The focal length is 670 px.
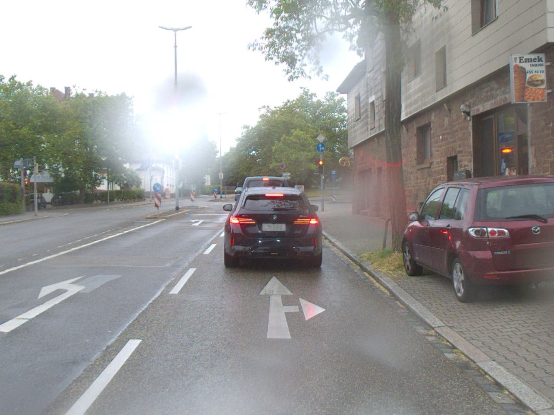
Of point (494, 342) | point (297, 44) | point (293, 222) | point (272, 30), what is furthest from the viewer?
point (297, 44)

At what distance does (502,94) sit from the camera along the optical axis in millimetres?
15097

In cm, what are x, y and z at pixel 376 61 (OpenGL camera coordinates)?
(407, 570, -2733)

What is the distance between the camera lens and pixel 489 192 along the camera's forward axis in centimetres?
820

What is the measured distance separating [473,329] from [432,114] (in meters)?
13.6

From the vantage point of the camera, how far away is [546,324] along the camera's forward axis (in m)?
7.51

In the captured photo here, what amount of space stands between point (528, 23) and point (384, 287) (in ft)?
20.5

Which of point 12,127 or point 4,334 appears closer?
point 4,334

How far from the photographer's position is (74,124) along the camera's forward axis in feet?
200

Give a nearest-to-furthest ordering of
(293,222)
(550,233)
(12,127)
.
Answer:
(550,233) < (293,222) < (12,127)

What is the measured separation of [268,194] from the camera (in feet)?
40.2

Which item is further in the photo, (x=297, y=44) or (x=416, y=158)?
(x=416, y=158)

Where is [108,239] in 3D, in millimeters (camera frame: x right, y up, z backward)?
(-4771, -850, -18994)

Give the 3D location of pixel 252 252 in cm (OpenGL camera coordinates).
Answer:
(-45, -78, -1216)

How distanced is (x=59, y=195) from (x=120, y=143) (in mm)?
7491

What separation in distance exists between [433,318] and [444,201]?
1.37 meters

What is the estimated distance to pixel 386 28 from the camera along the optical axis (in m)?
11.1

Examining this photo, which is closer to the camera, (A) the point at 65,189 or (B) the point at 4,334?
(B) the point at 4,334

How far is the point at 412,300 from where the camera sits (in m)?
8.81

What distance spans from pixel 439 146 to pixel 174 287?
11.9 m

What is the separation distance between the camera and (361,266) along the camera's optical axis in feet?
43.0

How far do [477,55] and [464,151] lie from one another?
285cm

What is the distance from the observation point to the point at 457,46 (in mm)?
17230
